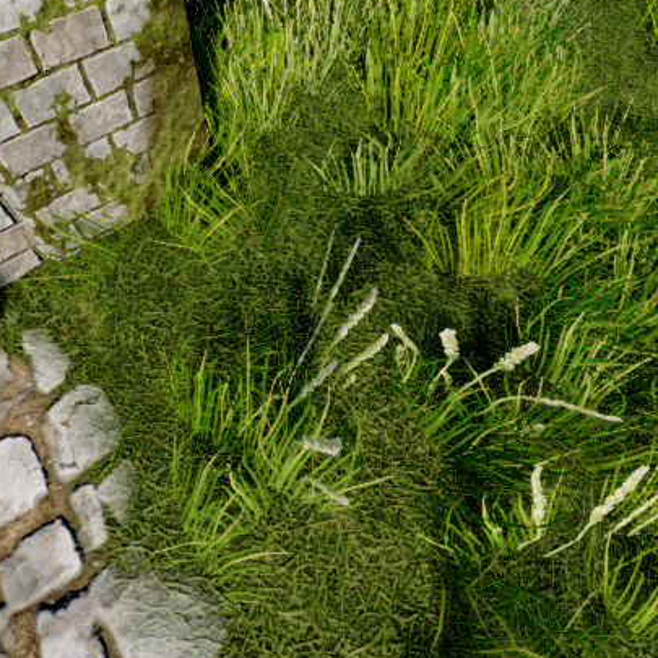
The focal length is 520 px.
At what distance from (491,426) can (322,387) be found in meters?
0.73

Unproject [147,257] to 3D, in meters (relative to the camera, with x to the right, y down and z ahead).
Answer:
(-0.92, -0.37, 2.53)

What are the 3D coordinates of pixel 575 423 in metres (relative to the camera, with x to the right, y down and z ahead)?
(1.03, 0.38, 2.33)

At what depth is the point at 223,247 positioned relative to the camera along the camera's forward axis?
2616 mm

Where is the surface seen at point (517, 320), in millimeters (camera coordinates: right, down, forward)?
(842, -54, 2417)

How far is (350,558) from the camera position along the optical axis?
2127 millimetres

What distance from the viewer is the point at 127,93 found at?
2003mm

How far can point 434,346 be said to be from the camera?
2.50m

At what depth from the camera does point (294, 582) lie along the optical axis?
2077 mm

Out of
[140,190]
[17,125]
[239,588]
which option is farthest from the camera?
[140,190]

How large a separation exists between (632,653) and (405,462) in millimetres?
1004

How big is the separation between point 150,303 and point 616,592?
7.36ft

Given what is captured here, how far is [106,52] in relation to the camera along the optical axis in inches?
71.1

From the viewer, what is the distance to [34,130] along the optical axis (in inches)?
73.1

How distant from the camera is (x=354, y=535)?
2159 mm

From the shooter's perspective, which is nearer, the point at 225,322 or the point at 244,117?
the point at 225,322

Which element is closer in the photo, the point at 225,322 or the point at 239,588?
the point at 239,588

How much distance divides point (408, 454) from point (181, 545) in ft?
3.15

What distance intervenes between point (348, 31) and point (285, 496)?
3050 millimetres

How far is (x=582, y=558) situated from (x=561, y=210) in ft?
5.29

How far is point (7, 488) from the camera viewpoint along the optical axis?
2089 millimetres

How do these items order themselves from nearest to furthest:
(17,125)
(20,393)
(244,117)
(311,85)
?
(17,125), (20,393), (244,117), (311,85)

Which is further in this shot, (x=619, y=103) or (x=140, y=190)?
(x=619, y=103)
